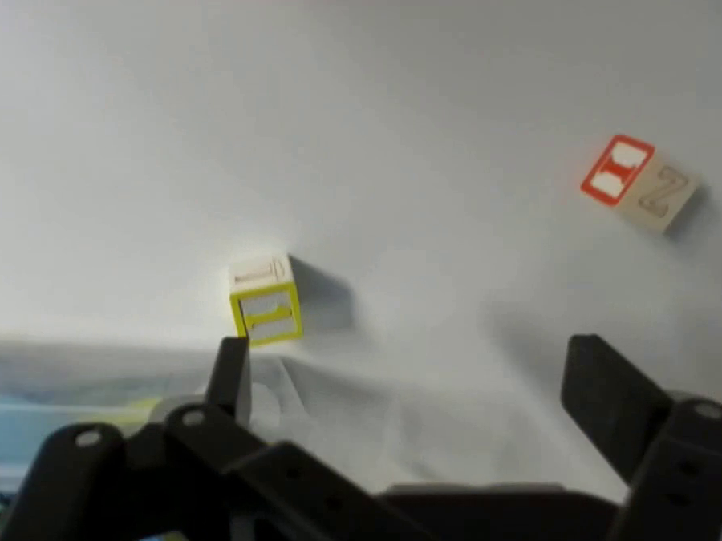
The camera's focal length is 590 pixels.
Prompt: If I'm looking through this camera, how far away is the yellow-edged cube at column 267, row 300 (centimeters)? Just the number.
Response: 26.3

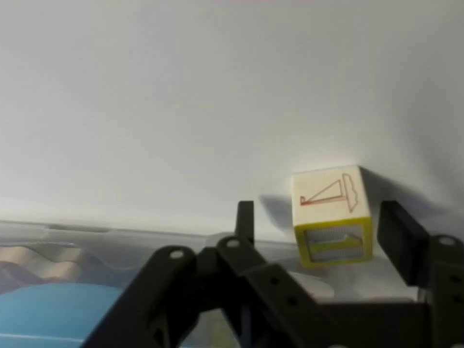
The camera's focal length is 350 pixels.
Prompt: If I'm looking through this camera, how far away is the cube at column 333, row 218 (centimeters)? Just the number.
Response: 14.1

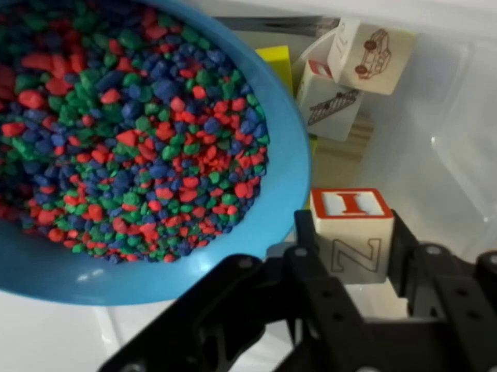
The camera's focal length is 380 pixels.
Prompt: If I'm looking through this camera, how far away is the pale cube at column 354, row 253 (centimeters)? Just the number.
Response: 14.8

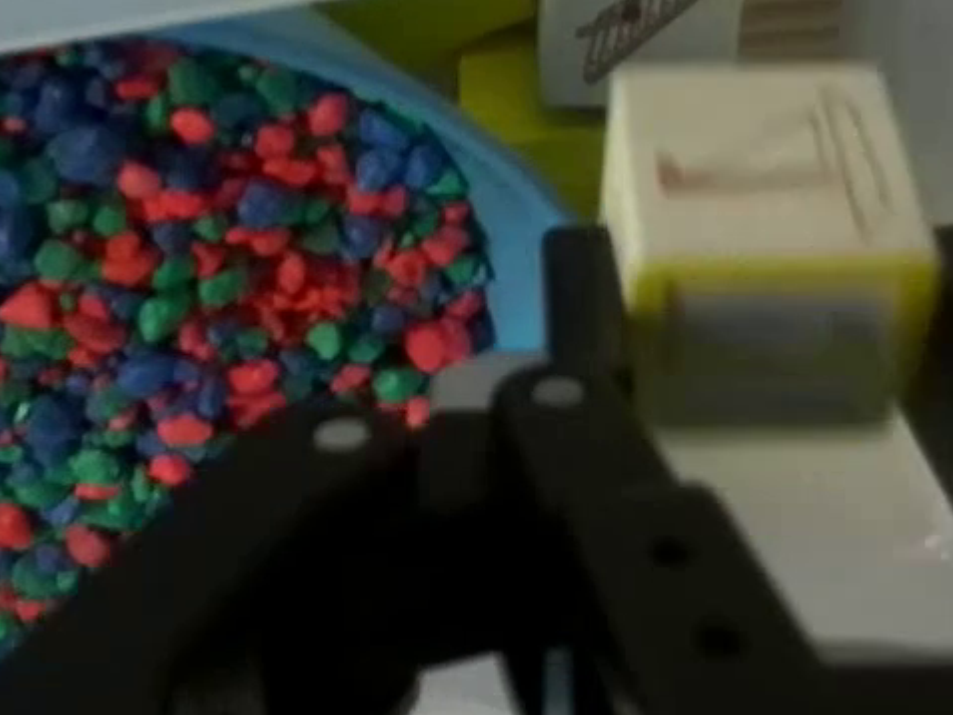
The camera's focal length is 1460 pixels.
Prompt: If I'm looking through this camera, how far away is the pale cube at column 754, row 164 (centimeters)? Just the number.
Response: 16.0

